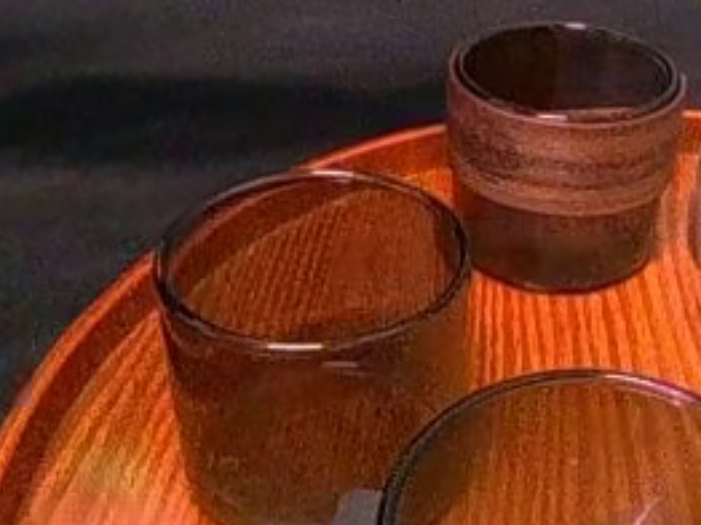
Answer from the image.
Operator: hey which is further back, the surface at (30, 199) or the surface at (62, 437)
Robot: the surface at (30, 199)
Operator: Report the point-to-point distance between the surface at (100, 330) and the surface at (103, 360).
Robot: approx. 0.8 cm
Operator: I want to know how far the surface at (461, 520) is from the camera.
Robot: approx. 18.9 cm
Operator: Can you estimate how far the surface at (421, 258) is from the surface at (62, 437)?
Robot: approx. 9.5 cm
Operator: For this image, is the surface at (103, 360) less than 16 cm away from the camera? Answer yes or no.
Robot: no
